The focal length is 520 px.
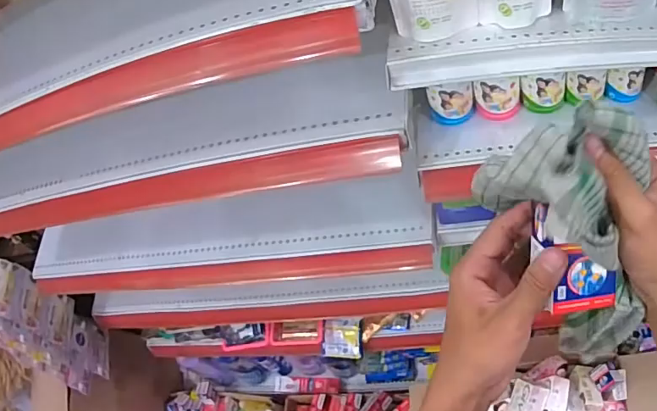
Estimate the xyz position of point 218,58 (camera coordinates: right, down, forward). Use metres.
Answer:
(-0.108, -0.134, 0.469)

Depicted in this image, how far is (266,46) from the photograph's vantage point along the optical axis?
45.3 centimetres

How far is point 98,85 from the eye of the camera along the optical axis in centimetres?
51.2

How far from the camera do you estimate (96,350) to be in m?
1.21

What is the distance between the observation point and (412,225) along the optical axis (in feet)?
2.48

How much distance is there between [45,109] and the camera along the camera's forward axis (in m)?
0.54

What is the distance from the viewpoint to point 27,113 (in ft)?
1.82

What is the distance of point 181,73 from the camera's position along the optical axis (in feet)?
1.58

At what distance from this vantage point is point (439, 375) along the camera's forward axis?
1.062 ft

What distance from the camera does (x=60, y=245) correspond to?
1.05 metres
